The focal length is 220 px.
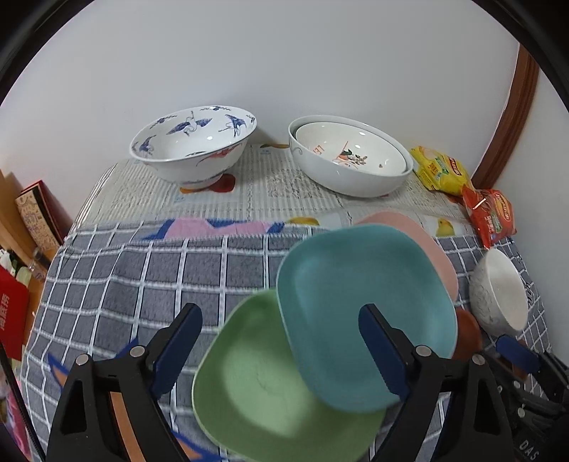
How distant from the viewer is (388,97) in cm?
31.7

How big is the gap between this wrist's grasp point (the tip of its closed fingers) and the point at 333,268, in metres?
0.068

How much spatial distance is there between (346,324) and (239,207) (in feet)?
0.625

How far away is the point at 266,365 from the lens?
6.34 inches

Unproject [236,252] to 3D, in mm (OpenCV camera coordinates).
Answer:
(-45, 5, 218)

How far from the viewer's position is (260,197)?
11.35 inches

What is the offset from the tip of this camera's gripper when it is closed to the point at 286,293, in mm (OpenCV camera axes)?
(4, -1, 27)

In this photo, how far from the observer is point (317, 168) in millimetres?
258

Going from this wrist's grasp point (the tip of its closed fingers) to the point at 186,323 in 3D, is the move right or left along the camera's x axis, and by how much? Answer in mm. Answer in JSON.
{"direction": "left", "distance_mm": 41}

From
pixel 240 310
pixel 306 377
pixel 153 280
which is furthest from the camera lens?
pixel 153 280

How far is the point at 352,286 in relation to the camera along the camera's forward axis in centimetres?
17.4

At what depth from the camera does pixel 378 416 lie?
5.05 inches

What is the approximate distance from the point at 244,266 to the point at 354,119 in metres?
0.352

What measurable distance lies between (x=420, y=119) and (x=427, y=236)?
1.047 ft

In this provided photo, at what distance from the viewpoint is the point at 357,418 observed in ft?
0.427

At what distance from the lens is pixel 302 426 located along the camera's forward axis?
0.431 feet

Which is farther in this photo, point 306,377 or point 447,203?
point 447,203

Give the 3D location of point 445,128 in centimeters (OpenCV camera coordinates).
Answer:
(39.7, -28.7, 35.8)

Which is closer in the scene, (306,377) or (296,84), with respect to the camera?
(306,377)

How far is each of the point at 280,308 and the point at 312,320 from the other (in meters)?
0.034

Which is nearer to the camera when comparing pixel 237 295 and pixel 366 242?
pixel 366 242

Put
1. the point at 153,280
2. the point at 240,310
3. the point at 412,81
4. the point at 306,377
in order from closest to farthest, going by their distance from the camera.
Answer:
1. the point at 306,377
2. the point at 240,310
3. the point at 153,280
4. the point at 412,81

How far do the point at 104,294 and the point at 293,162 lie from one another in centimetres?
33.2

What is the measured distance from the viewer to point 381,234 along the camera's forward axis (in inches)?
7.07

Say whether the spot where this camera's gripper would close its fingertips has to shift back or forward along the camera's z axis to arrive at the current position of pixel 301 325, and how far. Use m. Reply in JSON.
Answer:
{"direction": "forward", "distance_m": 0.024}

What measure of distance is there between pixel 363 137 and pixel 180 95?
13.27 inches

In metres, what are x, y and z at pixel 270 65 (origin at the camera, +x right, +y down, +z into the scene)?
(-0.017, -0.300, 0.269)
